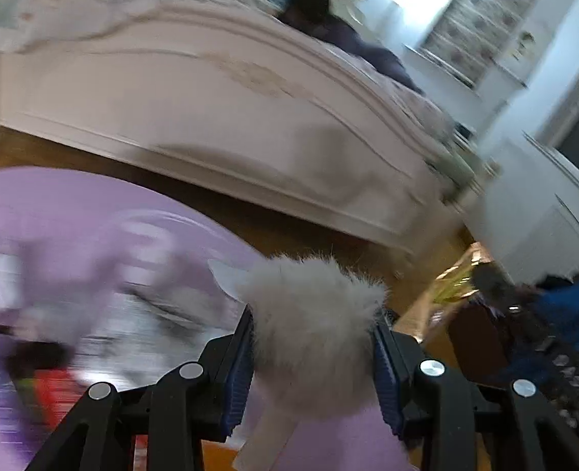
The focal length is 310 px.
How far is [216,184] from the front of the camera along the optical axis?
103.2cm

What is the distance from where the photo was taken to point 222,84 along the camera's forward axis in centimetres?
78.8

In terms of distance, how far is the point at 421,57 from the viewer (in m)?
2.372

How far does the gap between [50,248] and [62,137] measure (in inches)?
35.74

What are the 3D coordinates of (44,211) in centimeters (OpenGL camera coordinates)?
(-22.7, 2.2, -22.4)

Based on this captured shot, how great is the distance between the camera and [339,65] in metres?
0.753

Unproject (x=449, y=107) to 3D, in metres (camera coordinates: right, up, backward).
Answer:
(1.398, 1.141, -2.352)

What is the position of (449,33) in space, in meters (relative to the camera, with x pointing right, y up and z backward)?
(1.420, 1.842, -2.142)

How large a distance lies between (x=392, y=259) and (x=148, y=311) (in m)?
1.438

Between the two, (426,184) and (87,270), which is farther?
(426,184)

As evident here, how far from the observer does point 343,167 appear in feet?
3.348

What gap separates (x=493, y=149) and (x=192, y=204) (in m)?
2.333

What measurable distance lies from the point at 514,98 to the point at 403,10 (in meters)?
1.300

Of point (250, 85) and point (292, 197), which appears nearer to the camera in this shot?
point (250, 85)

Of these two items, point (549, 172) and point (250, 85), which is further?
point (549, 172)

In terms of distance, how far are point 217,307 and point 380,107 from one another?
81.4 centimetres

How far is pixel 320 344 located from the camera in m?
0.091

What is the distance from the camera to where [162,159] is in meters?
0.943

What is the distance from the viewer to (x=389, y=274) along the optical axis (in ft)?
4.691

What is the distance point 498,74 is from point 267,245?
2472mm

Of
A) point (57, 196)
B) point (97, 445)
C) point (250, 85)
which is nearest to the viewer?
point (97, 445)

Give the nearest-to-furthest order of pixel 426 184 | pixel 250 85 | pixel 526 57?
pixel 250 85 → pixel 426 184 → pixel 526 57

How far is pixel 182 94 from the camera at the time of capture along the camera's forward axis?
0.796m
